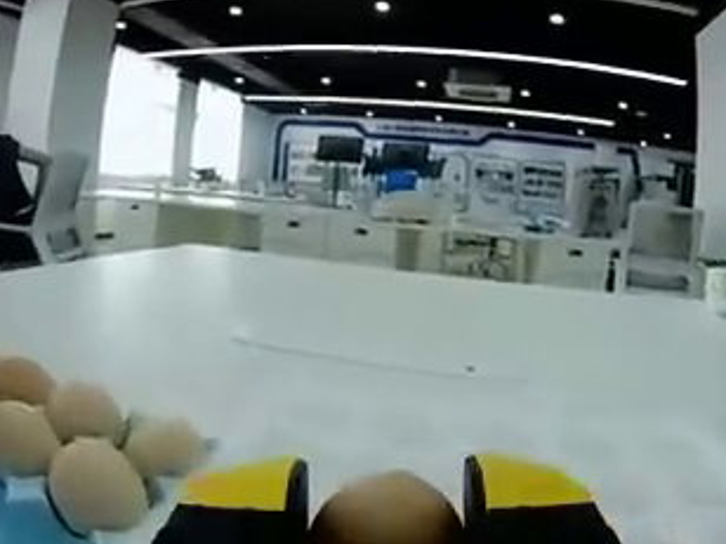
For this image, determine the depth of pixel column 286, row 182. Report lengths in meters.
5.943m
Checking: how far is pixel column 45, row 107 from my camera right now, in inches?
141.4in
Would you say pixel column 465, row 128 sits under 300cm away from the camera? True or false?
false
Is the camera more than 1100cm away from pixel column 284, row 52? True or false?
false
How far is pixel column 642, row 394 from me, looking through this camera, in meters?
0.420m
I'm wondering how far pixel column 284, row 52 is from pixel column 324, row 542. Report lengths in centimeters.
594.7cm
